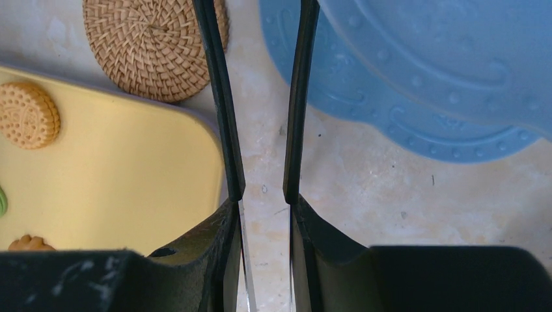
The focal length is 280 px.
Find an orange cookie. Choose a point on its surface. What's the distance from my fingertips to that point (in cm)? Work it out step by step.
Where the fingertips would meet: pixel (268, 196), depth ~ 14.9 cm
Orange cookie: pixel (29, 116), depth ~ 20.0 cm
Forward = object depth - fingertip depth = 20.0 - 14.9 = 5.1 cm
Right of the fingertips ~ -17.3 cm
Down from the fingertips ~ -5.0 cm
Total distance = sqrt(forward**2 + right**2 + down**2) = sqrt(5.1**2 + (-17.3)**2 + (-5.0)**2) = 18.7 cm
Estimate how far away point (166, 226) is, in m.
0.23
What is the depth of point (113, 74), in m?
0.20
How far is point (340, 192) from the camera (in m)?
0.20
